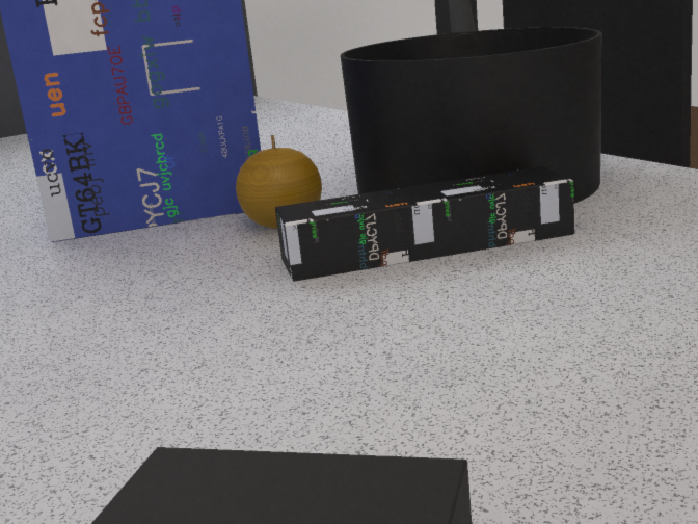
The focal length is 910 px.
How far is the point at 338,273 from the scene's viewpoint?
0.57 metres

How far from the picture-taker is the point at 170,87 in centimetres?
69.2

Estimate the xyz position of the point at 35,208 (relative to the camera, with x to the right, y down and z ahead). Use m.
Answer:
(-0.279, -0.048, 0.822)

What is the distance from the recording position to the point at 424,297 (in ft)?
1.68

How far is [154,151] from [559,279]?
13.40 inches

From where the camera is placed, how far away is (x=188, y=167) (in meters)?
0.71

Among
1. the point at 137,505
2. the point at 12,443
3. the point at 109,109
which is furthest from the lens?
the point at 109,109

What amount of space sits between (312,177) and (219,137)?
9.7cm

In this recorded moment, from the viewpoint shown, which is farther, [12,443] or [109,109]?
[109,109]

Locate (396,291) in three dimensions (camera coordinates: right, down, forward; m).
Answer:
(0.027, 0.017, 0.527)

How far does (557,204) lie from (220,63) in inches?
11.07

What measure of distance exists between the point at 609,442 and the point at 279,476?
13.6cm

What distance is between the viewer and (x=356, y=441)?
1.210ft

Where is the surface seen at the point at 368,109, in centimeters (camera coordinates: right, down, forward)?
(1.4, -11.1, 66.1)

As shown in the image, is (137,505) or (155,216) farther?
(155,216)

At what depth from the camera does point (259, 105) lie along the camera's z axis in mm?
1294

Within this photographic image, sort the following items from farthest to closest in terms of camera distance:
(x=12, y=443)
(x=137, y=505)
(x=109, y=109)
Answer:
(x=109, y=109) → (x=12, y=443) → (x=137, y=505)

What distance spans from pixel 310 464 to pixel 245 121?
1.507 ft

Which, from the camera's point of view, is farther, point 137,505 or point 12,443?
point 12,443

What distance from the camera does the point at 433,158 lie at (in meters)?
0.64

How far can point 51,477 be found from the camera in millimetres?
368

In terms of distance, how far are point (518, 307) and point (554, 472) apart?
0.536 ft

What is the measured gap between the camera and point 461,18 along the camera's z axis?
0.83 metres
